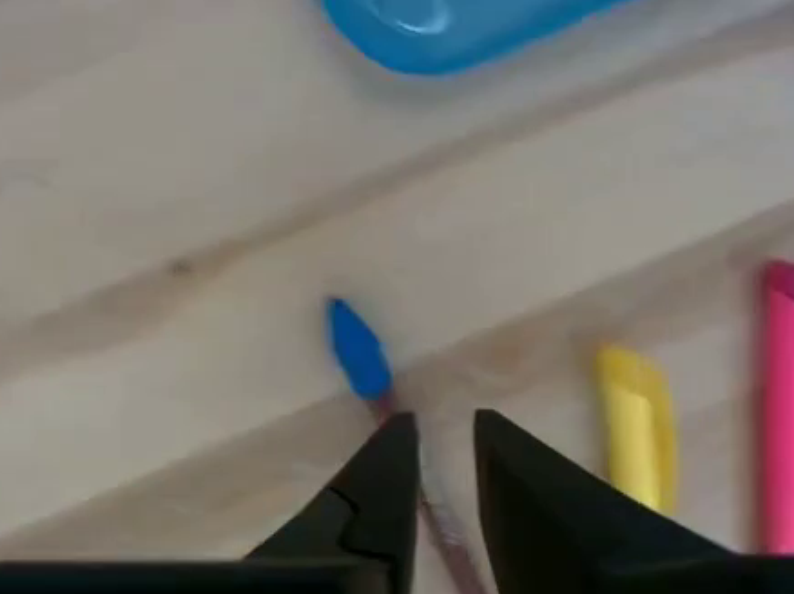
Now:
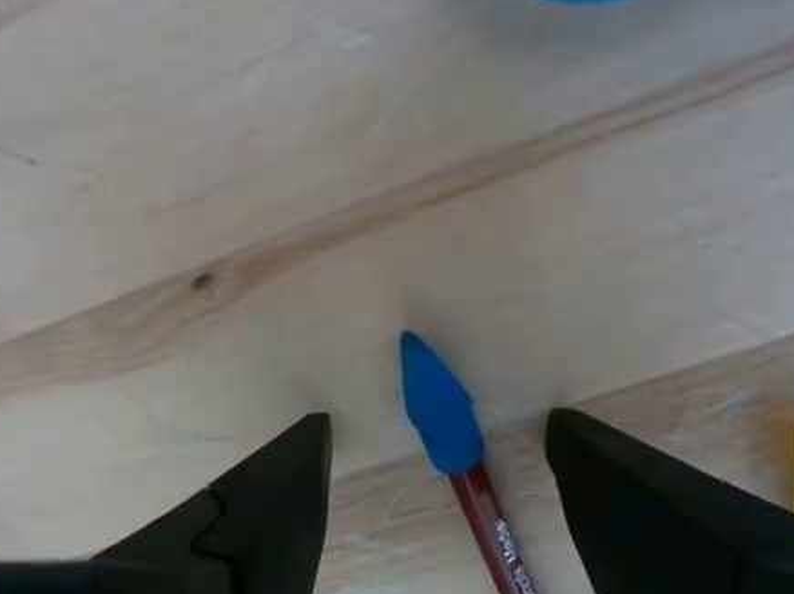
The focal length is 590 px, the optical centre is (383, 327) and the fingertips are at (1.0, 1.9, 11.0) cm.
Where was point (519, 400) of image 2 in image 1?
[414, 342]
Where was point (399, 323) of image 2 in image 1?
[325, 291]
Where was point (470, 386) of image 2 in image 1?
[379, 335]
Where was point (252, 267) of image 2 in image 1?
[221, 257]
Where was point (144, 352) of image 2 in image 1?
[137, 324]
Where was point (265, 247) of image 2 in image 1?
[229, 244]
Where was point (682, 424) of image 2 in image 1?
[526, 351]
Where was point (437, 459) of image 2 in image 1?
[360, 392]
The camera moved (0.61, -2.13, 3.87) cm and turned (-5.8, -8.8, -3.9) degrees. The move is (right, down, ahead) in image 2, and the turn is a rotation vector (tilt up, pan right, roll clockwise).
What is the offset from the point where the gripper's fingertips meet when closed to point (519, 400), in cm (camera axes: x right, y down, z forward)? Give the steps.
Same point in image 1: (414, 342)
Lens distortion: small
With the camera's turn undone = (414, 342) rotated by (5.8, 8.8, 3.9) degrees = (507, 287)
Disparity in y = 287 - 400 = -113 px
Pixels from centre = 287 - 327 = -40 px
Depth = (focal length * move down - pixels from centre * move ahead) / disparity = (590 * (-2.13) - (-40) * 3.87) / (-113) = (-1256.7 - (-154.8)) / (-113) = -1101.9 / (-113) = 9.8 cm
Right of the camera = (x - centre x) * depth / focal length = (519 - 383) * 9.8 / 590 = 2.3 cm
Down from the camera = (y - centre y) * depth / focal length = (400 - 327) * 9.8 / 590 = 1.2 cm
Offset = (right, down, depth) - fingertips = (2.3, 1.2, 9.8) - (1.0, 1.9, 11.0) = (1.3, -0.7, -1.2) cm
Between the fingers? maybe
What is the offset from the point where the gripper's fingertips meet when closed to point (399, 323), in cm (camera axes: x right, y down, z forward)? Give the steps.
Same point in image 1: (325, 291)
Lens distortion: small
With the camera's turn undone = (325, 291) rotated by (5.8, 8.8, 3.9) degrees = (420, 230)
Disparity in y = 230 - 323 = -93 px
Pixels from centre = 230 - 327 = -97 px
Depth = (focal length * move down - pixels from centre * move ahead) / disparity = (590 * (-2.13) - (-97) * 3.87) / (-93) = (-1256.7 - (-375.39)) / (-93) = -881.31 / (-93) = 9.5 cm
Right of the camera = (x - centre x) * depth / focal length = (399 - 383) * 9.5 / 590 = 0.3 cm
Down from the camera = (y - centre y) * depth / focal length = (323 - 327) * 9.5 / 590 = -0.1 cm
Offset = (right, down, depth) - fingertips = (0.3, -0.1, 9.5) - (1.0, 1.9, 11.0) = (-0.7, -2.0, -1.5) cm
Between the fingers? no
